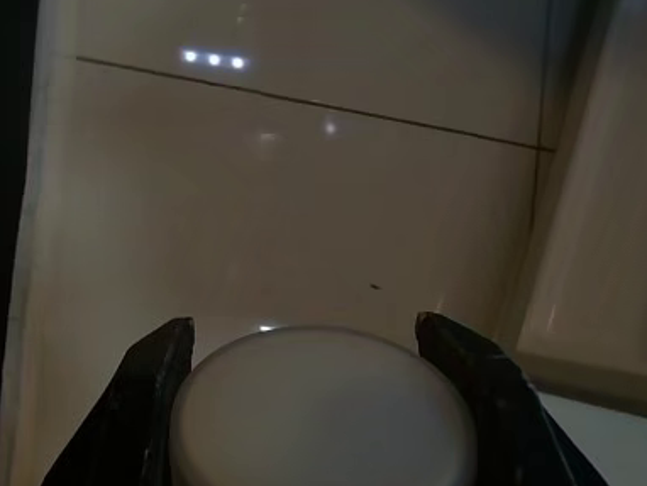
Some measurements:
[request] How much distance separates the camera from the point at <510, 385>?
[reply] approximately 79 millimeters
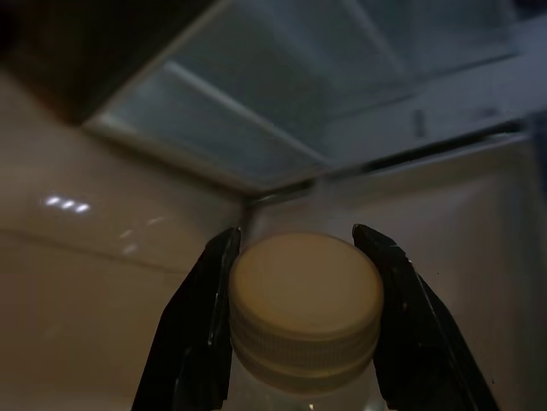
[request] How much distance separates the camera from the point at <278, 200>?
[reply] approximately 907 millimeters
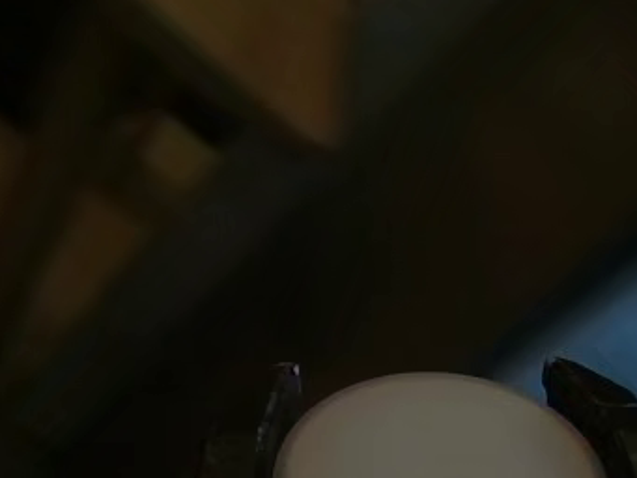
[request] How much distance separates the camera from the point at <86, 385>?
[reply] approximately 950 millimeters
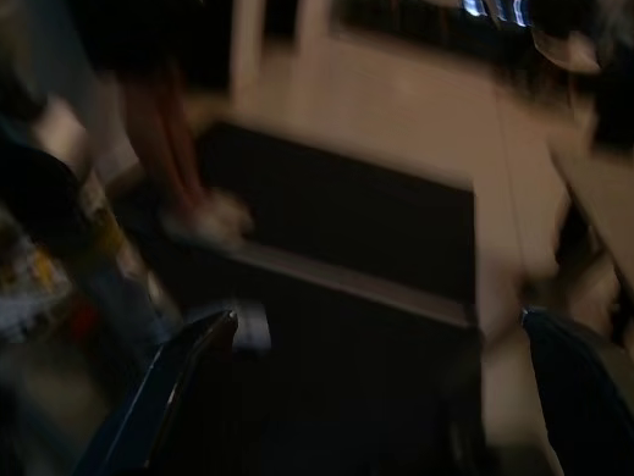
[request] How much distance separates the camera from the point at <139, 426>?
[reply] approximately 71 millimeters
